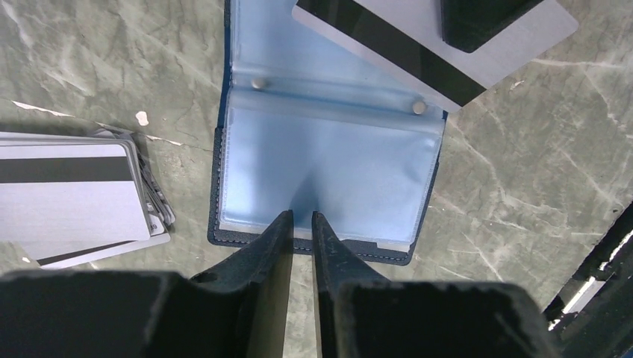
- Please tell me the depth of pixel column 295, row 118 as seen from the camera. Report lengths in centimetres.
- about 14.1cm
- Give the 3D distance separating pixel column 475, row 175 and pixel column 295, row 118. Report lengths in centimetres.
- about 9.7cm
- Which sits in front relative to the camera, pixel column 491, row 253 or pixel column 364, row 120?
- pixel column 364, row 120
